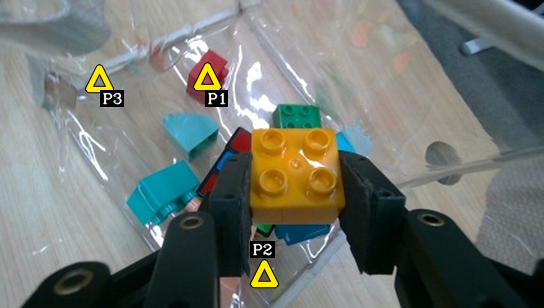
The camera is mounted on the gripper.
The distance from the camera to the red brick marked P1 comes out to 22.5 centimeters.
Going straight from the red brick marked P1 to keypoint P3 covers 9.3 centimeters.
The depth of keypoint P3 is 23.3 centimeters.
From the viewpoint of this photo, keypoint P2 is 22.7 centimeters away.
